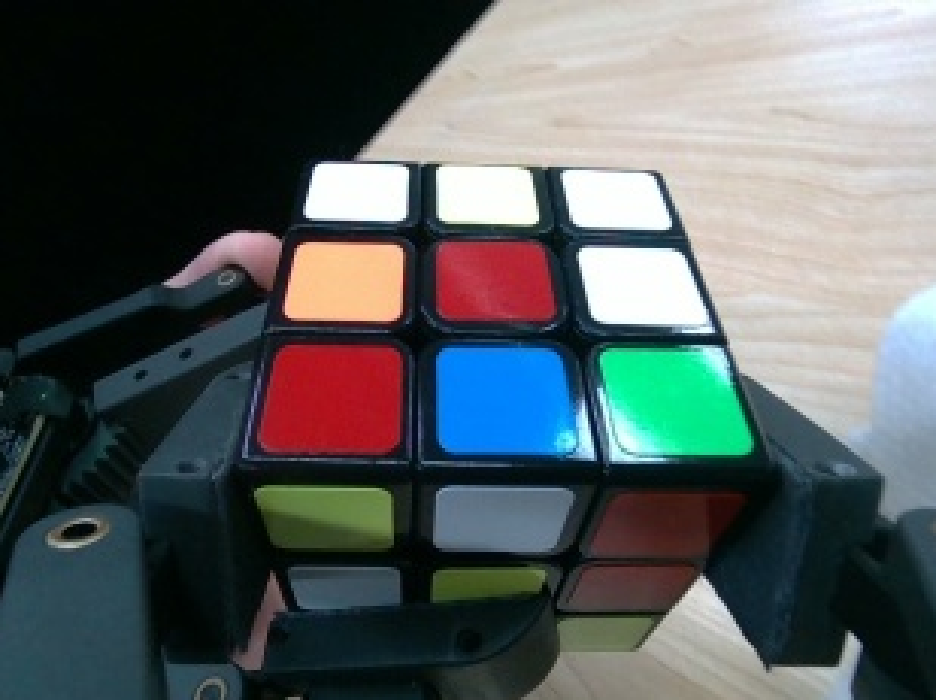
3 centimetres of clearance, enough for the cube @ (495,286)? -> nope
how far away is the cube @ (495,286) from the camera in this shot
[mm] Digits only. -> 83
